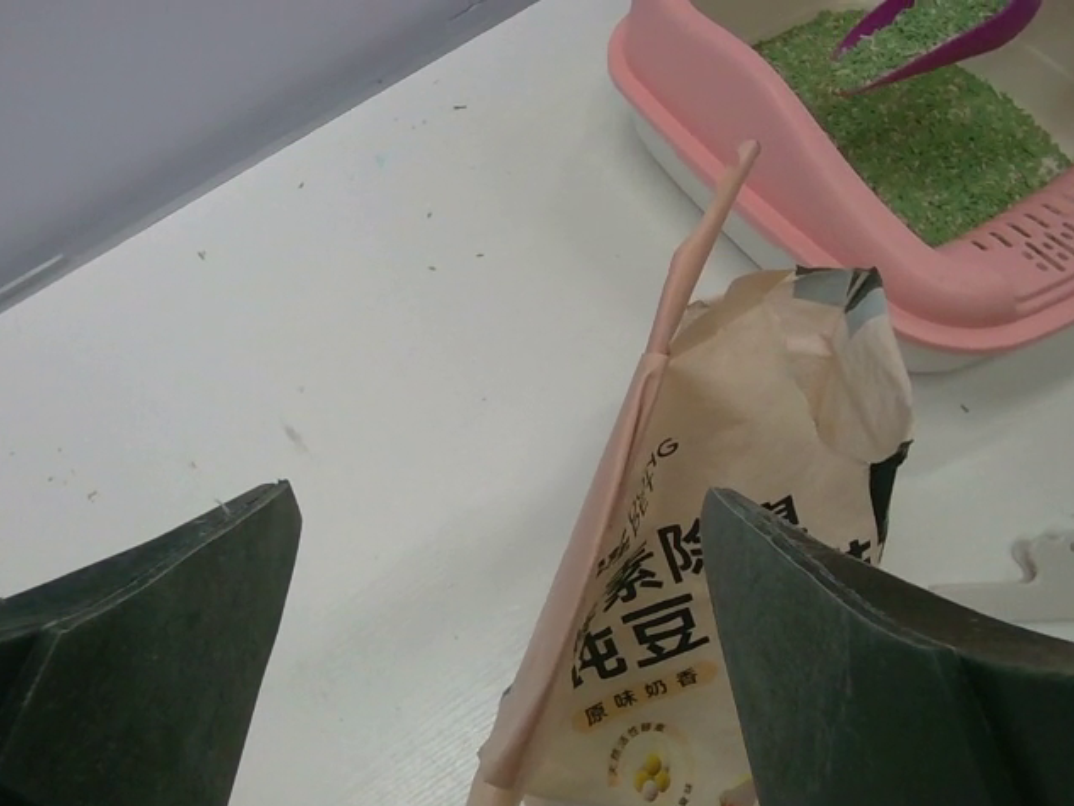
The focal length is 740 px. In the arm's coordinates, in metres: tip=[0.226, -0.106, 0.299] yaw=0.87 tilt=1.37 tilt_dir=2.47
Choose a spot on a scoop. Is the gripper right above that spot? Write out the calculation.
Scoop: at (961, 46)
Spot straight below the gripper: (598, 686)
Error right in the image: about 0.226 m
Error up in the image: about 0.324 m
Image right, in the arm's axes = (cos(yaw), sin(yaw)) = (cos(0.87), sin(0.87)) = (0.645, 0.764)
Image up, in the arm's axes = (-sin(yaw), cos(yaw)) = (-0.764, 0.645)
Move = error right * image right + error up * image up = 0.226 * (0.645, 0.764) + 0.324 * (-0.764, 0.645) = (-0.102, 0.382) m
Target = tip + move = (0.226, -0.106) + (-0.102, 0.382) = (0.124, 0.276) m
Length of the move = sqrt((-0.102)^2 + 0.382^2) = 0.395 m
Lined up (within 0.02 m)? 0.395 >= 0.02, so no
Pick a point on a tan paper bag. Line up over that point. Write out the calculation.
Tan paper bag: at (766, 403)
Spot straight below the gripper: (598, 686)
Error right in the image: about 0.067 m
Error up in the image: about 0.050 m
Image right, in the arm's axes = (cos(yaw), sin(yaw)) = (cos(0.87), sin(0.87)) = (0.645, 0.764)
Image up, in the arm's axes = (-sin(yaw), cos(yaw)) = (-0.764, 0.645)
Move = error right * image right + error up * image up = 0.067 * (0.645, 0.764) + 0.050 * (-0.764, 0.645) = (0.005, 0.083) m
Target = tip + move = (0.226, -0.106) + (0.005, 0.083) = (0.231, -0.023) m
Length of the move = sqrt(0.005^2 + 0.083^2) = 0.083 m
Lined up to begin with (within 0.02 m)? 0.083 >= 0.02, so no
